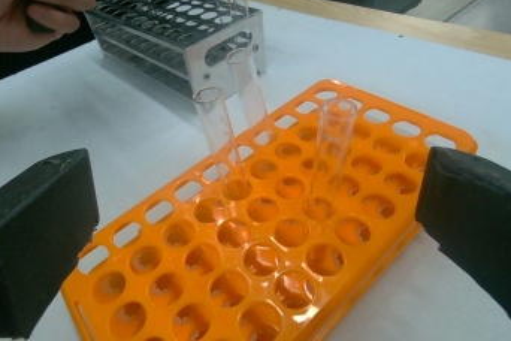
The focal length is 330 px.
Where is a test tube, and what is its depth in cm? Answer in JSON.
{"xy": [209, 105], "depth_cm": 15.5}
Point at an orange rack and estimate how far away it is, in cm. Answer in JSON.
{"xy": [208, 268], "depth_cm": 17.1}
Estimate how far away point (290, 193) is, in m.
0.197
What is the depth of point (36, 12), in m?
0.287
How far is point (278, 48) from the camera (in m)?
0.422
